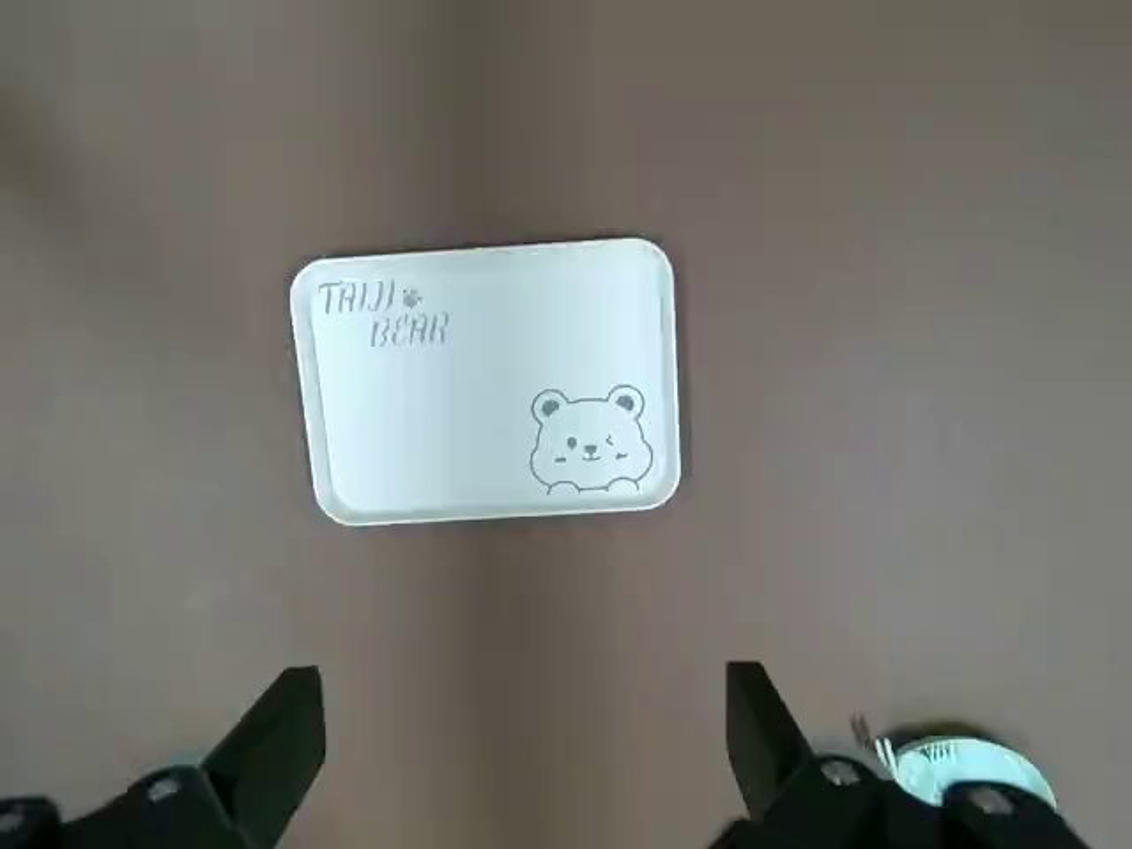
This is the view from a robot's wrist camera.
> how wide would u say the tray is
About 312 millimetres
> How far away does the tray sit from the point where this was shot?
About 564 millimetres
